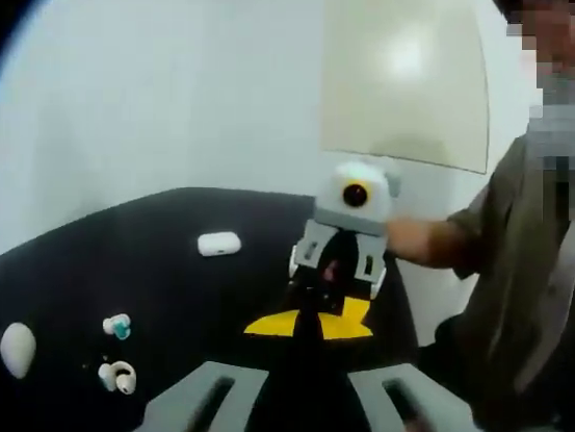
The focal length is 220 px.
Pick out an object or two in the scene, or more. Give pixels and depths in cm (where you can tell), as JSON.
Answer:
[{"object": "teal-tipped earphone", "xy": [118, 325]}, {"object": "white oval case", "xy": [18, 348]}, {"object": "white closed charging case", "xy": [219, 244], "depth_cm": 28.3}, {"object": "table", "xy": [178, 247], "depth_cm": 29.3}, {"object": "white earphone", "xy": [118, 376]}]

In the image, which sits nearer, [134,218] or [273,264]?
[273,264]

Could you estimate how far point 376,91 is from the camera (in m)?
0.559

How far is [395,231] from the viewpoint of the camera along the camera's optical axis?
0.302m

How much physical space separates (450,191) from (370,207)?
0.614m

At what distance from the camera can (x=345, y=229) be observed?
218mm

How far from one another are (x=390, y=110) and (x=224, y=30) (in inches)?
26.99

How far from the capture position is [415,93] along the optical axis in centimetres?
52.6

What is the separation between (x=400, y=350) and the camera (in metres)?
0.131

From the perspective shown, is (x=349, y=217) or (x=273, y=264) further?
(x=273, y=264)

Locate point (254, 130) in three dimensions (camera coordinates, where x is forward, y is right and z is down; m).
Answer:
(0.688, -0.114, -0.281)

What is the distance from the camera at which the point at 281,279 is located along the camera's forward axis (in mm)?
235

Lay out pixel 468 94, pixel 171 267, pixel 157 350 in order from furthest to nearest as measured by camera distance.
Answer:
pixel 468 94, pixel 171 267, pixel 157 350

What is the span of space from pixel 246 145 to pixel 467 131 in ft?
2.496

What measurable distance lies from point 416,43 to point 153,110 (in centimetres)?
89.6

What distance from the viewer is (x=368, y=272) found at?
0.181 metres

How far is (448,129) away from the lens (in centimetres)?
53.1

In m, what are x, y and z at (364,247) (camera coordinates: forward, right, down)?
(0.199, 0.072, 0.030)
